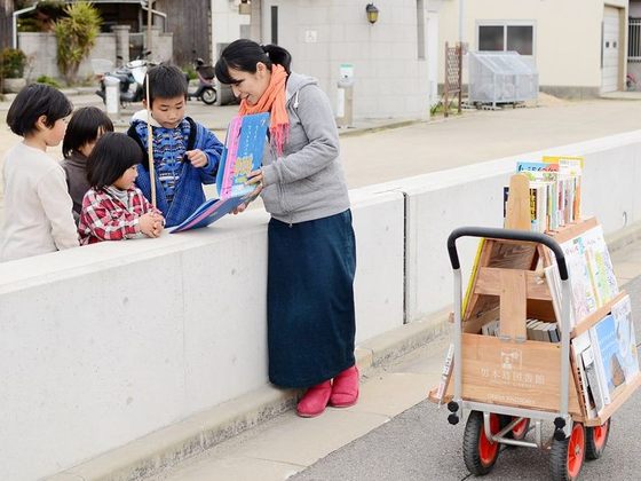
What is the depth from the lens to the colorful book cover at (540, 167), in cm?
534.2
